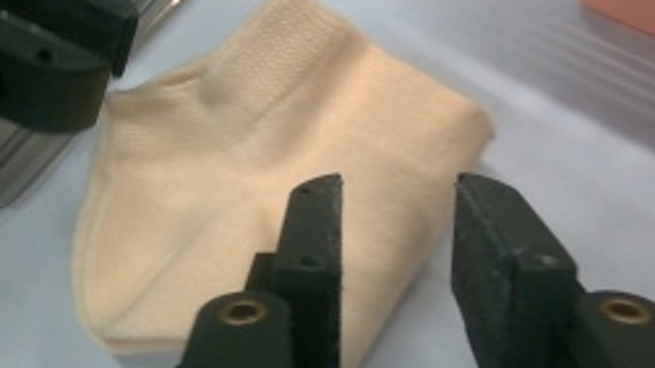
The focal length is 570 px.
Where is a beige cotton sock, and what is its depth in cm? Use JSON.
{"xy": [298, 108], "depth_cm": 15.0}
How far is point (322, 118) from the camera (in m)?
0.132
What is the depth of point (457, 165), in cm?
11.6
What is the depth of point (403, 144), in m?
0.116
